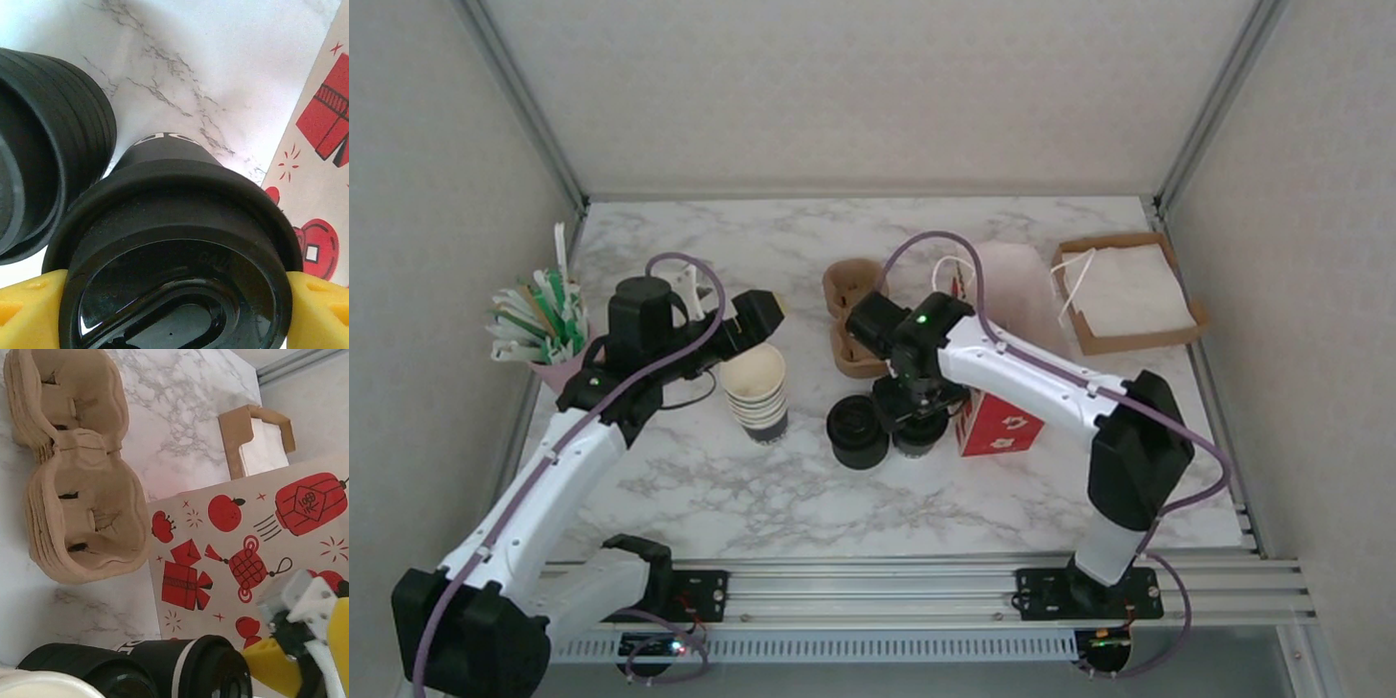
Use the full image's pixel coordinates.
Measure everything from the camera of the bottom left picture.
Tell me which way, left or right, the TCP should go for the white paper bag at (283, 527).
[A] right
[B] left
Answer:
A
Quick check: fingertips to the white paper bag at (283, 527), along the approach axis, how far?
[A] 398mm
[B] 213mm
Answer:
B
